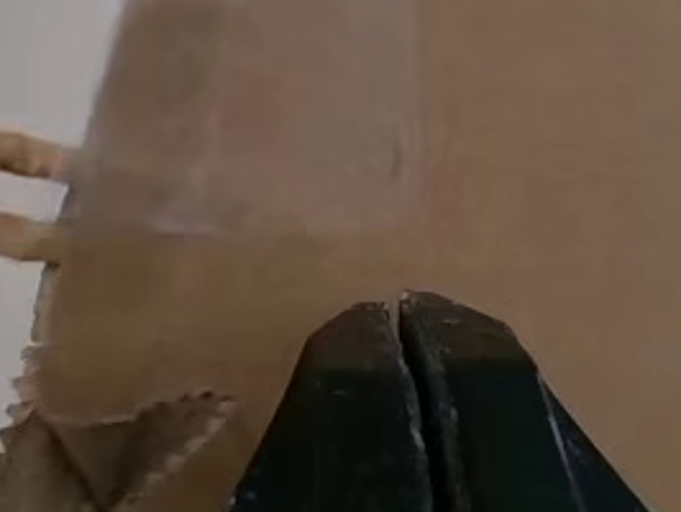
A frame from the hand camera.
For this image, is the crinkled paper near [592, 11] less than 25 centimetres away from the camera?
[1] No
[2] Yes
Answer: 2
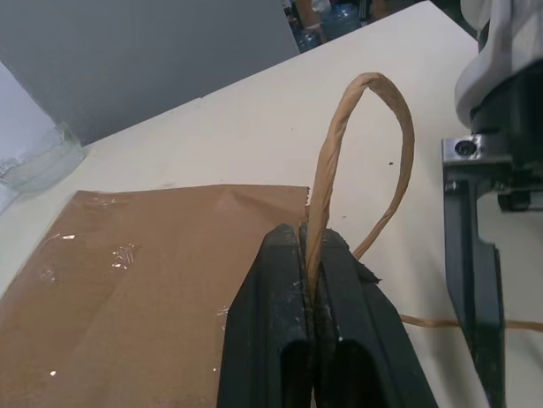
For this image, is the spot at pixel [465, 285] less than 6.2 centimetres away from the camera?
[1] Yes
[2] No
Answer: 2
